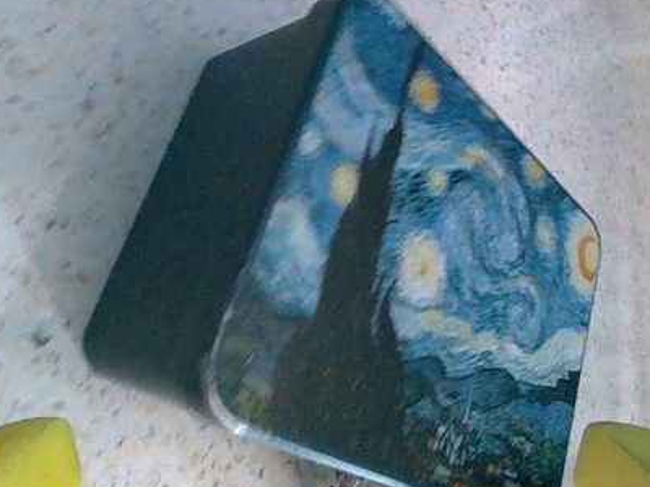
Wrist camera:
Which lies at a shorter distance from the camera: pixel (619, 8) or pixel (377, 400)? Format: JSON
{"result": "pixel (377, 400)"}

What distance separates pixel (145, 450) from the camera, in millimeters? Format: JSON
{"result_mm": 209}

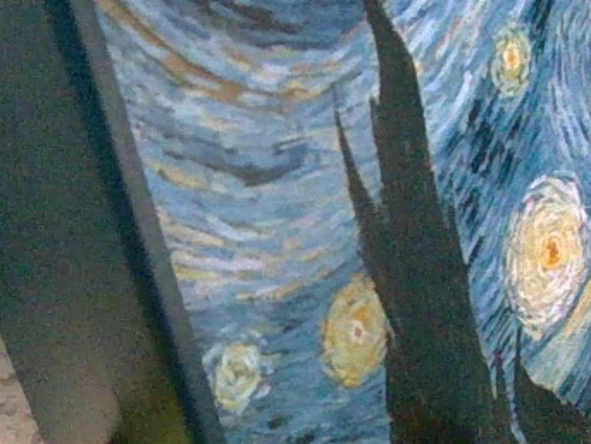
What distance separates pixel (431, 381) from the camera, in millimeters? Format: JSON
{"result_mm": 81}

